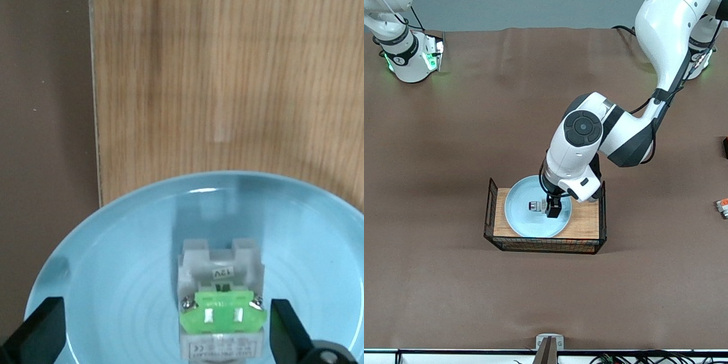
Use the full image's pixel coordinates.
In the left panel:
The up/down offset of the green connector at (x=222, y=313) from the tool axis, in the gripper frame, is 0.010m up.
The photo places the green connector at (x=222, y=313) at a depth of 0.146m.
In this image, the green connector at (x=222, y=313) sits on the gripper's right.
